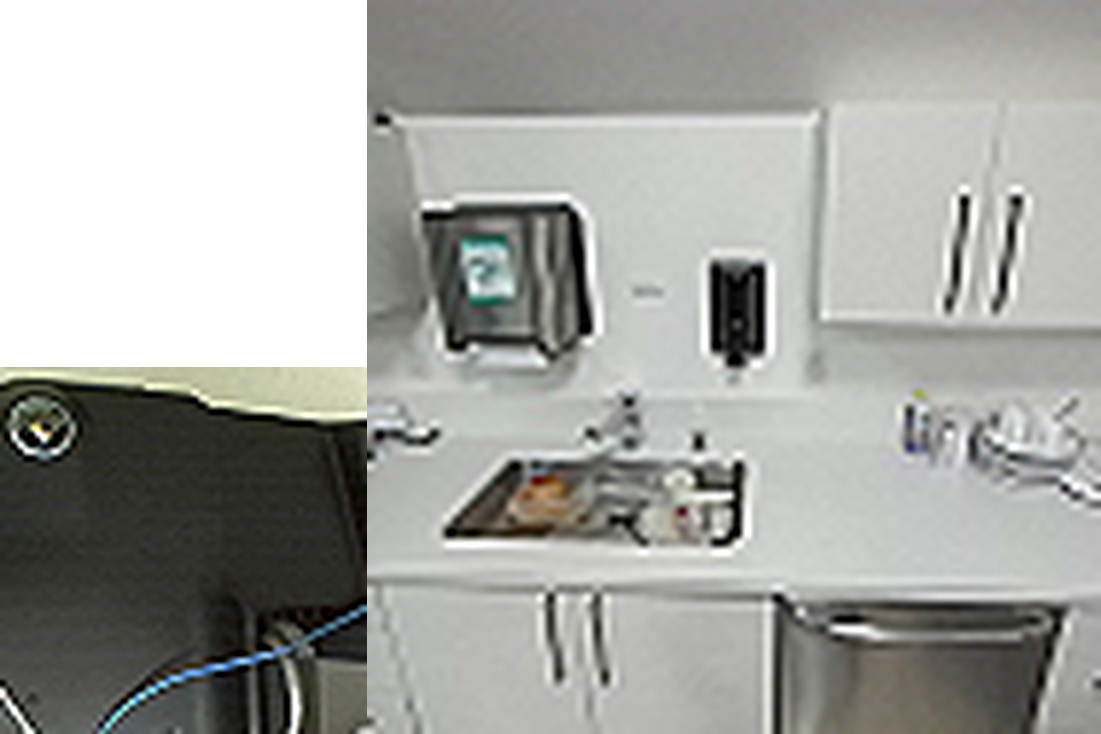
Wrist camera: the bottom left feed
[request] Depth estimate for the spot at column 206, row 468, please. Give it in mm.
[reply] 528 mm
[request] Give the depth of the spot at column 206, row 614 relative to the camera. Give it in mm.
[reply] 487 mm
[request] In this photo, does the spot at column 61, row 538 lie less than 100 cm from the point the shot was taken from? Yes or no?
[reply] yes
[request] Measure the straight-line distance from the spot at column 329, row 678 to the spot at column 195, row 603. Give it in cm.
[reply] 14.9 cm
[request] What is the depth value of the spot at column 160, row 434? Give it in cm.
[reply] 52.2 cm
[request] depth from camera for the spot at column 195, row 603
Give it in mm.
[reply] 492 mm
